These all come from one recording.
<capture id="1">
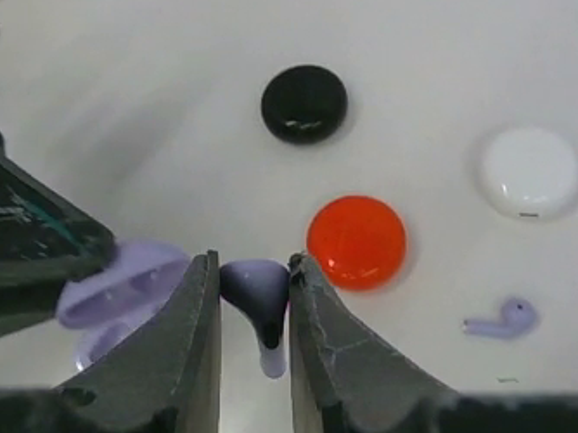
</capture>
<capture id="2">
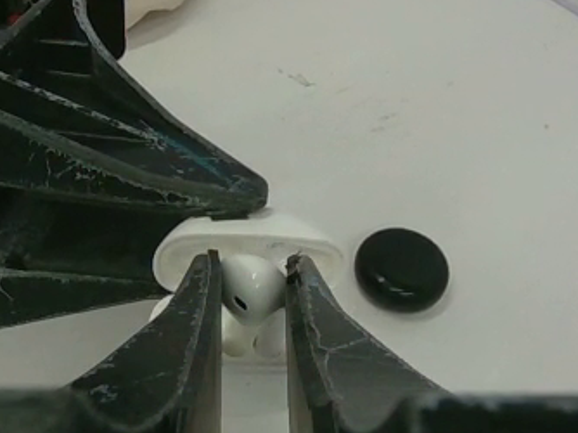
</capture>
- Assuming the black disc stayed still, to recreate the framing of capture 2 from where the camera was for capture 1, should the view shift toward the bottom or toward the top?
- Toward the top
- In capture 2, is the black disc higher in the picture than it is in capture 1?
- No
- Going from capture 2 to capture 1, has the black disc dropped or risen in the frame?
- Risen
